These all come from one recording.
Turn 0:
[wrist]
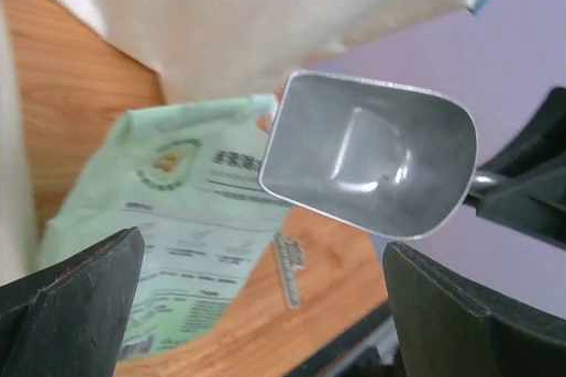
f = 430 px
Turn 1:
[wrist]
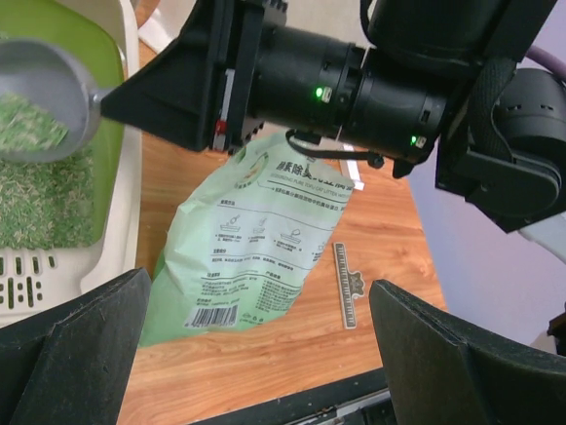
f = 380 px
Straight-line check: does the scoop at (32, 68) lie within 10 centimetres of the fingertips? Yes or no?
No
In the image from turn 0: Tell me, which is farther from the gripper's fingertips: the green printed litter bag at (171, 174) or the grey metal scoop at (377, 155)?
The green printed litter bag
